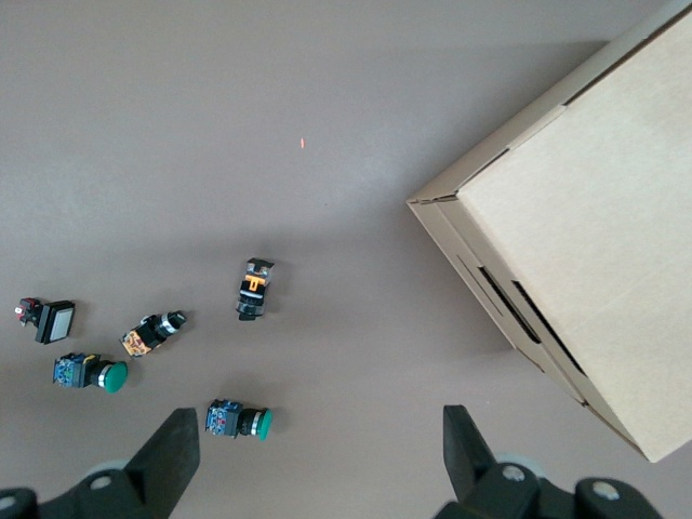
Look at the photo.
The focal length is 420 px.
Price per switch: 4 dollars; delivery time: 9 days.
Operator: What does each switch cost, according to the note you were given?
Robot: Each switch costs 4 dollars.
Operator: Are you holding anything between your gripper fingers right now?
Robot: No, the space between my gripper fingers is empty.
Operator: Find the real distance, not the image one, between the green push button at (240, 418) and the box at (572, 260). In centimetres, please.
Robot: 43.7
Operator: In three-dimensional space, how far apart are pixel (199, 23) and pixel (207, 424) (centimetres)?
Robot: 49.5
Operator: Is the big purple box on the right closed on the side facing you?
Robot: It's brown cardboard, not purple; that side looks closed.
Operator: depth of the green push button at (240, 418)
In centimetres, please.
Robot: 53.6
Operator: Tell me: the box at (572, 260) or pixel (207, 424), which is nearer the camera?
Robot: box at (572, 260)
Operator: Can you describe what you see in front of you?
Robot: Five small switch-like electrical parts, two of them with green caps, lie on a plain grey surface near a large cardboard box, with dark gripper fingers at the bottom edge.
